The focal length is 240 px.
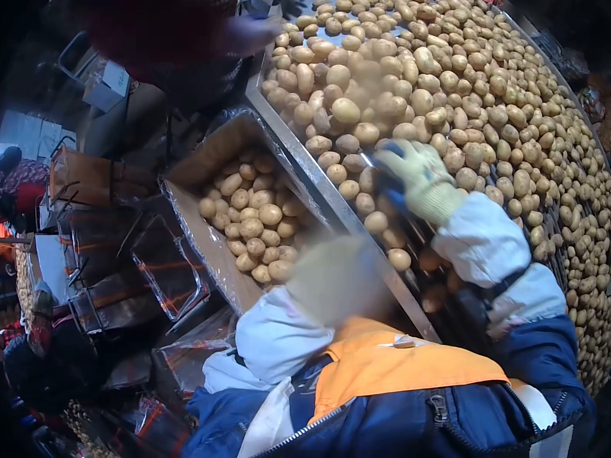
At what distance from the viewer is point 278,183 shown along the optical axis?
22.24 inches

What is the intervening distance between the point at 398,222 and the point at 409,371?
12.07 inches

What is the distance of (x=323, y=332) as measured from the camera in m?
0.29

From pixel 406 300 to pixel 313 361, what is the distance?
0.19m

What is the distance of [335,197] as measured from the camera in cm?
38.4

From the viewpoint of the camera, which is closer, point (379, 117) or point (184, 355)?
point (379, 117)

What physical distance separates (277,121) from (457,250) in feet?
1.23

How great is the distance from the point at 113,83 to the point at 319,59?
172.1 cm

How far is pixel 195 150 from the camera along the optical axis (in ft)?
1.46

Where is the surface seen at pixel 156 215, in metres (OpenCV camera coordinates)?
(-0.450, -0.038, 0.605)

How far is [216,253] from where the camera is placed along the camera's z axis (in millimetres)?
493

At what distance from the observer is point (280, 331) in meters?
0.28

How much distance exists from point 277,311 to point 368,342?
138mm

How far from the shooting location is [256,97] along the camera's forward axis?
16.37 inches

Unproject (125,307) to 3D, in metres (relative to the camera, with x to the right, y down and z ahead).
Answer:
(-0.847, 0.368, 0.810)

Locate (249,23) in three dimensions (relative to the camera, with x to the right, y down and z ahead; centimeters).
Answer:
(-11.7, -39.8, 31.5)

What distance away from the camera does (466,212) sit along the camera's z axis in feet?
0.82

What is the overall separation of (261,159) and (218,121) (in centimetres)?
15.3

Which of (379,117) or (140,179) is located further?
(140,179)

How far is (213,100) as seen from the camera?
685 millimetres
